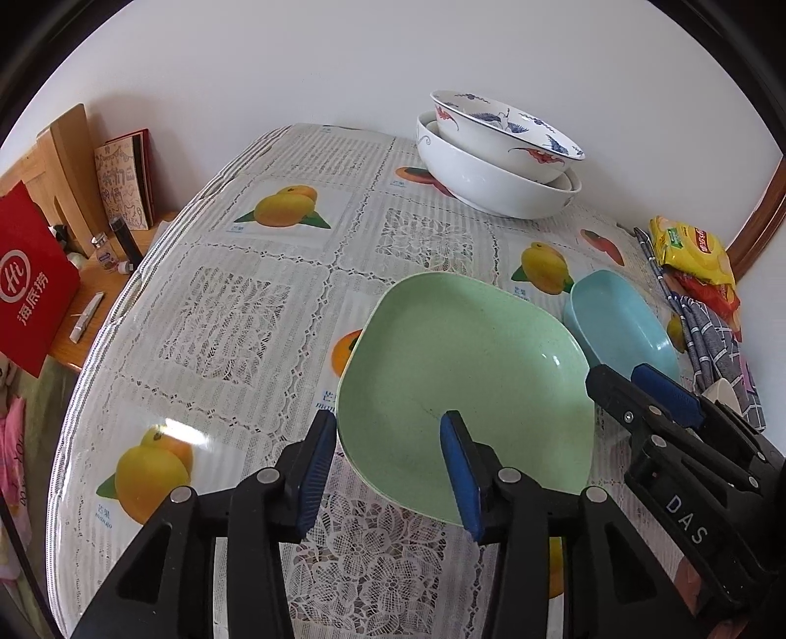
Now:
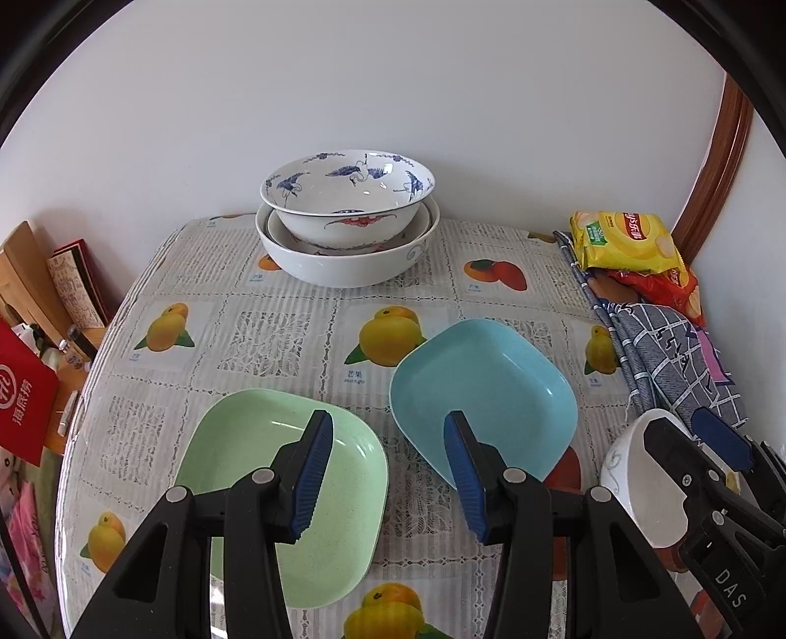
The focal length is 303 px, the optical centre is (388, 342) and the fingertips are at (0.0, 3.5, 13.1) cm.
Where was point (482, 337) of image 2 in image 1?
[614, 289]
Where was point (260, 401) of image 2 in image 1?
[449, 290]
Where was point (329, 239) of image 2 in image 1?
[505, 162]
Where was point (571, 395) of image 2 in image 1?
[673, 353]
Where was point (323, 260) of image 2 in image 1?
[508, 177]
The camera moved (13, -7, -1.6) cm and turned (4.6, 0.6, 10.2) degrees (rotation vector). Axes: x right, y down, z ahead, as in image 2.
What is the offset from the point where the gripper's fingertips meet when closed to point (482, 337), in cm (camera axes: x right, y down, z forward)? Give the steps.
In image 1: (614, 289)
Lens distortion: too large to triangulate
Depth by eye ≈ 26.7 cm
Right of the camera ≈ 8.6 cm
Down from the camera ≈ -0.5 cm
From the fingertips = (right, down, depth) - fingertips = (8.6, -0.5, 26.7) - (0.0, 3.5, 13.1) = (8.6, -4.0, 13.6) cm
Between the fingers? no
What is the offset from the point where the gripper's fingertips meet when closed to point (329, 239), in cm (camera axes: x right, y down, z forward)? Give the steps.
In image 1: (505, 162)
Lens distortion: too large to triangulate
Depth by eye ≈ 25.4 cm
Right of the camera ≈ -5.2 cm
Down from the camera ≈ -9.1 cm
From the fingertips = (right, down, depth) - fingertips = (-5.2, -9.1, 25.4) - (0.0, 3.5, 13.1) = (-5.2, -12.6, 12.3) cm
Between the fingers? no
